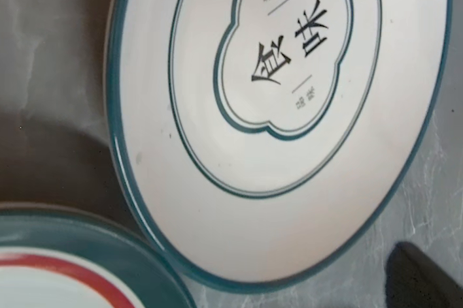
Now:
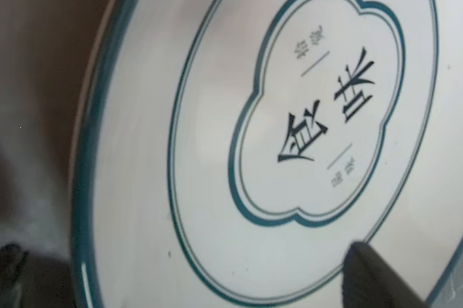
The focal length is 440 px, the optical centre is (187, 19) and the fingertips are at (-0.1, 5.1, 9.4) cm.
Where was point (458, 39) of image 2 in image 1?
out of view
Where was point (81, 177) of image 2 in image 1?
[111, 69]
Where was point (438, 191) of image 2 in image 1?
[386, 125]
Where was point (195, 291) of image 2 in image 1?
[191, 170]
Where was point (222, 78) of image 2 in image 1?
[207, 10]
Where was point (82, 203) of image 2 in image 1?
[113, 86]
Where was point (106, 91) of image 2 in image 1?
[125, 10]
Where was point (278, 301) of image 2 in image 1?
[255, 195]
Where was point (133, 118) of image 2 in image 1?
[141, 34]
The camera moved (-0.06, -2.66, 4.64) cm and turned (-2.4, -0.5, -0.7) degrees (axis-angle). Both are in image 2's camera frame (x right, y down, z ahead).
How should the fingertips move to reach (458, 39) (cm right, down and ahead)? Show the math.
Match in image 1: out of view, so can't triangulate
Estimated depth ~ 18.9 cm
Right of the camera = (x - centre x) * depth / focal length = (458 - 187) * 18.9 / 440 = 11.6 cm
Down from the camera = (y - centre y) * depth / focal length = (39 - 19) * 18.9 / 440 = 0.9 cm
From the fingertips = (right, down, depth) - fingertips = (11.6, 0.9, 18.9) - (-0.1, 5.1, 9.4) = (11.7, -4.2, 9.5) cm
If I closed now, would that point be between the fingertips? no
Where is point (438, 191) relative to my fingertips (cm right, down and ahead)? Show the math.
Match in image 1: (386, 125)
Lens distortion: small
With the camera's turn undone = (386, 125) rotated by (2.4, 0.5, 0.7) degrees = (388, 108)
Shift in y = 108 - 191 = -83 px
Pixels from centre = 108 - 19 = 89 px
Depth = (focal length * move down - pixels from centre * move ahead) / shift = (440 * (-2.66) - 89 * 4.64) / (-83) = (-1170.4 - 412.96) / (-83) = -1583.36 / (-83) = 19.1 cm
Right of the camera ~ 11.0 cm
Down from the camera ~ 7.0 cm
From the fingertips = (right, down, depth) - fingertips = (11.0, 7.0, 19.1) - (-0.1, 5.1, 9.4) = (11.1, 1.9, 9.7) cm
If I closed now, would that point be between the fingertips? no
